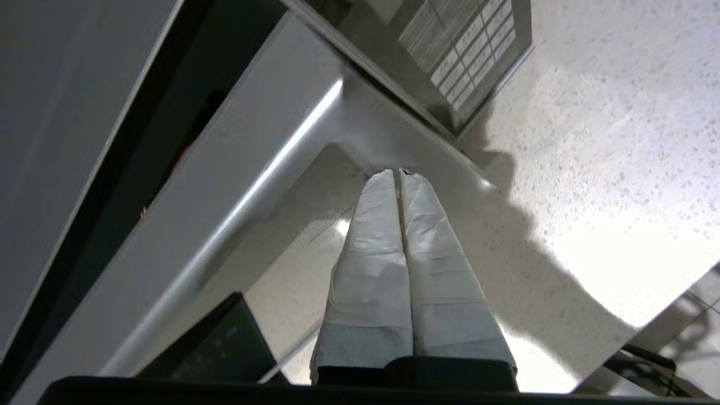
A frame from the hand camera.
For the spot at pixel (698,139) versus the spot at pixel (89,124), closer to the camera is the spot at pixel (89,124).
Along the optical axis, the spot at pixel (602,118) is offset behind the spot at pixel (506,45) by 2.2 inches.
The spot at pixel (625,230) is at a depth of 12.1 inches.
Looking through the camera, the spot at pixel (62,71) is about 6.1 inches away.
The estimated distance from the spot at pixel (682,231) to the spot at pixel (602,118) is 4.4 inches.
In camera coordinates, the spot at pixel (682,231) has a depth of 11.5 inches.
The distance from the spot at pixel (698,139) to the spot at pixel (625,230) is 3.5 inches.
